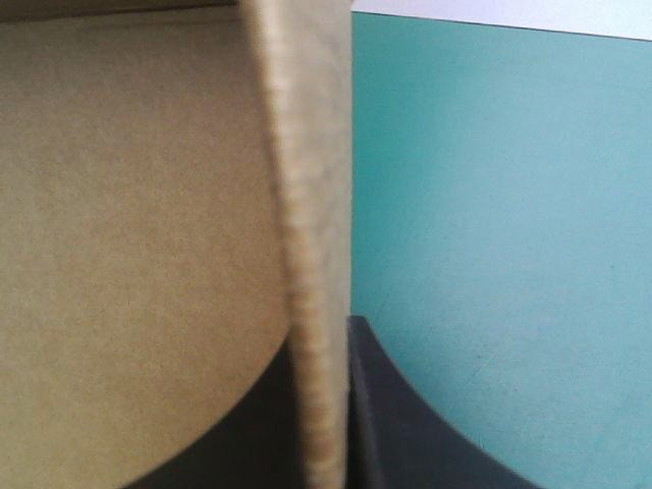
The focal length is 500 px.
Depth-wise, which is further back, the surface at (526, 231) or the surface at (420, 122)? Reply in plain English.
From the camera's viewpoint, the farther of the surface at (526, 231) and the surface at (420, 122) is the surface at (420, 122).

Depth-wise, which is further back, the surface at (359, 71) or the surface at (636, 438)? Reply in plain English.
From the camera's viewpoint, the farther of the surface at (359, 71) and the surface at (636, 438) is the surface at (359, 71).

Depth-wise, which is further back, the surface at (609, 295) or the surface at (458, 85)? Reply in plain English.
From the camera's viewpoint, the farther of the surface at (609, 295) and the surface at (458, 85) is the surface at (458, 85).

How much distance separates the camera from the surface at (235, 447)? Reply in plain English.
The distance between the camera and the surface at (235, 447) comes out to 6.8 cm.

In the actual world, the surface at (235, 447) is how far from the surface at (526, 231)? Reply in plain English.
The distance separating the surface at (235, 447) and the surface at (526, 231) is roughly 36.9 cm.

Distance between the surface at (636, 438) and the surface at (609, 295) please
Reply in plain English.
The distance from the surface at (636, 438) to the surface at (609, 295) is 9.4 cm.

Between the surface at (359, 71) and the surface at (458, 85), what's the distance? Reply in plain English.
The surface at (458, 85) lies at a distance from the surface at (359, 71) of about 10.0 cm.

